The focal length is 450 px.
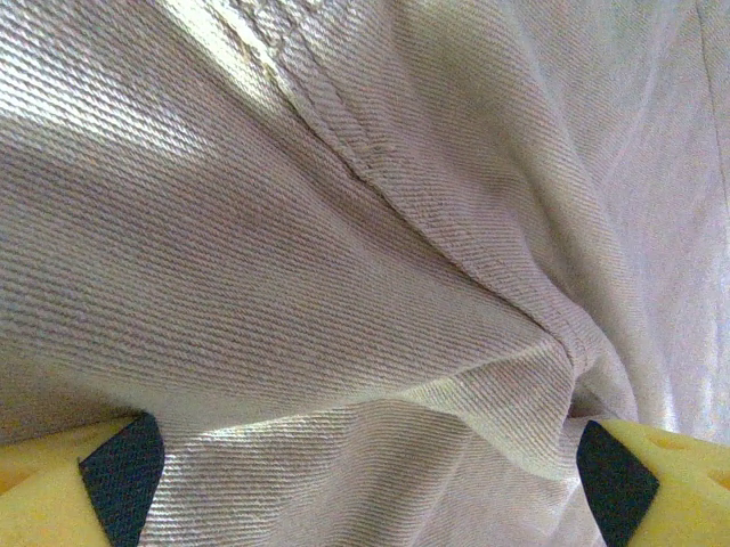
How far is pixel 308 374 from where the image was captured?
100 millimetres

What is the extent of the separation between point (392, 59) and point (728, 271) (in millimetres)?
376

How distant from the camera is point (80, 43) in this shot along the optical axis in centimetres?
7.6

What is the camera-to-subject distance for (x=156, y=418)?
9.3cm

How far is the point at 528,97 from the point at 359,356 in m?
0.093

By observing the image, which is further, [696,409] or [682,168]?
[696,409]

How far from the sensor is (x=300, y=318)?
0.100m

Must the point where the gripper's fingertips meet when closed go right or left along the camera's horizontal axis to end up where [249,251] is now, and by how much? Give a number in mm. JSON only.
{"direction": "left", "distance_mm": 26}

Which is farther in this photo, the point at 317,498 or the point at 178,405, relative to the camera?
the point at 317,498

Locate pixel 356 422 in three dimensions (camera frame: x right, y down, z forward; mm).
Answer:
(-2, 43, 129)

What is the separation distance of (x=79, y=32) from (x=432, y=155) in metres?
0.087

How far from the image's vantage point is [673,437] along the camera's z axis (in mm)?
80

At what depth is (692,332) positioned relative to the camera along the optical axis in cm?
32.7

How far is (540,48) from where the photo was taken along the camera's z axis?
0.155 metres

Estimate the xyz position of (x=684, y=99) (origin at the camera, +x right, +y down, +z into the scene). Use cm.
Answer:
(17.3, -9.4, 24.0)

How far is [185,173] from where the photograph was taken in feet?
0.290

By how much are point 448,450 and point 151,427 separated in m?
0.106

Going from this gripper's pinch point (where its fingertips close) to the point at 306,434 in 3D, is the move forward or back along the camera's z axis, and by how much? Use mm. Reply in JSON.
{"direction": "forward", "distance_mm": 23}

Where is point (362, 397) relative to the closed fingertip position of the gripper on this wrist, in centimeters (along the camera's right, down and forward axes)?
(-0.2, 0.1, 1.5)

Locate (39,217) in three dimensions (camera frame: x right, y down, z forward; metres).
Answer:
(-0.055, -0.009, 0.075)

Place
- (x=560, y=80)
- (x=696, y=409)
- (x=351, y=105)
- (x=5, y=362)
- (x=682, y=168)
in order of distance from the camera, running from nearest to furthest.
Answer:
(x=5, y=362) < (x=351, y=105) < (x=560, y=80) < (x=682, y=168) < (x=696, y=409)

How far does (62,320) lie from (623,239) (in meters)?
0.237

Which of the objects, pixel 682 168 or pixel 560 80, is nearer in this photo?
pixel 560 80

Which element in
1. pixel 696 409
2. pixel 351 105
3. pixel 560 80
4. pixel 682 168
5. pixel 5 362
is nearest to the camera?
pixel 5 362

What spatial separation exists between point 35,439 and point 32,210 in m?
0.040

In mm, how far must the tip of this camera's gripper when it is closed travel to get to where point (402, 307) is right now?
30

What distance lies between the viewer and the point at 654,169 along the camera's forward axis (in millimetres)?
232
